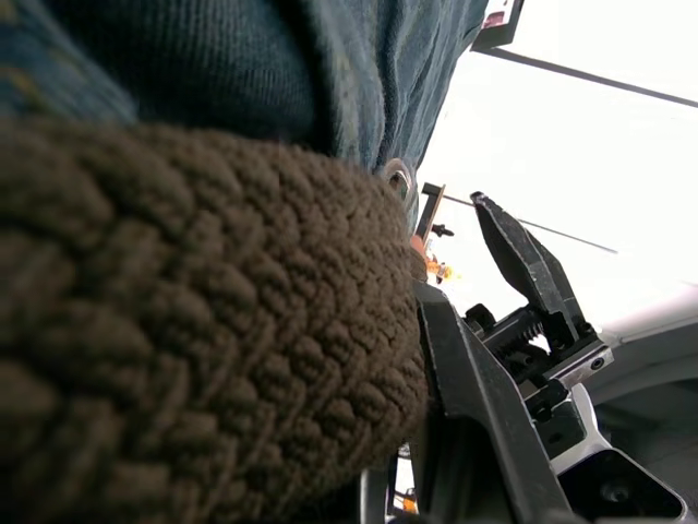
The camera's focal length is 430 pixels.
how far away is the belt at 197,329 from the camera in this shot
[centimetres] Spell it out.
five centimetres
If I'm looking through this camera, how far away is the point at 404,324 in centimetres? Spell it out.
seven centimetres
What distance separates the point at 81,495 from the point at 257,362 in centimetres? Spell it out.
two centimetres
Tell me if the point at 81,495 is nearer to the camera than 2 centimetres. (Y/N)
N
